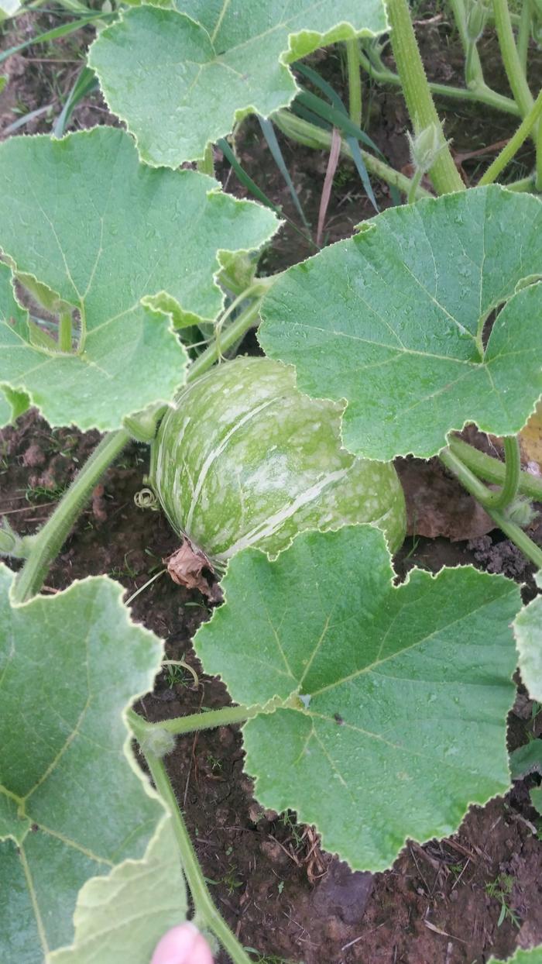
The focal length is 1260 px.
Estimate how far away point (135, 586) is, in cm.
106.1
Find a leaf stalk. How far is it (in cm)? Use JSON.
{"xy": [324, 142], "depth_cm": 112.6}
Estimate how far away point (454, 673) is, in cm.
81.4
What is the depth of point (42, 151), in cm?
85.0
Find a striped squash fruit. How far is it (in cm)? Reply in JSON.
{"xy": [263, 463], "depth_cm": 92.0}
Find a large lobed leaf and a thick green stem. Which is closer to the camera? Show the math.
Large lobed leaf: pixel (366, 688), depth ~ 81.9 cm
Thick green stem: pixel (97, 469), depth ~ 92.2 cm
Compare the depths: 81.9 < 92.2
Closer: large lobed leaf
